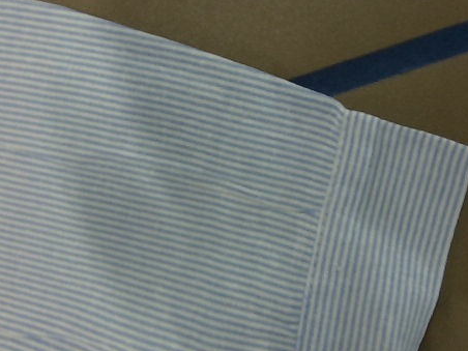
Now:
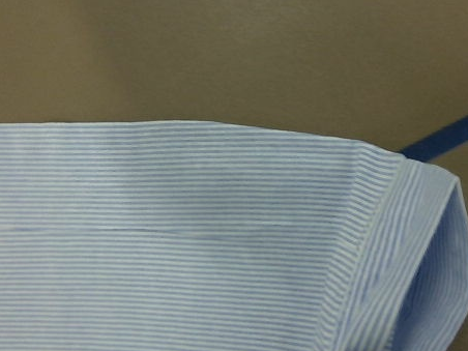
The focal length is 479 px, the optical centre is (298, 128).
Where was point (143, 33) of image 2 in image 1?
out of view
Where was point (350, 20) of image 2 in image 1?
out of view
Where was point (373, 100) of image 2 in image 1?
[266, 11]
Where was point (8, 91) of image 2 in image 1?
out of view
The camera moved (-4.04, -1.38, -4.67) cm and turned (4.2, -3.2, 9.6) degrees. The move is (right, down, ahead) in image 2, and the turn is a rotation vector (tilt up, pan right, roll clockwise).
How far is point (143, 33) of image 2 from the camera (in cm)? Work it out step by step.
Same point in image 1: out of view, so can't triangulate
Depth ≈ 22.6 cm
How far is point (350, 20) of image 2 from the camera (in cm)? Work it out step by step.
Same point in image 1: out of view, so can't triangulate
Depth ≈ 21.5 cm
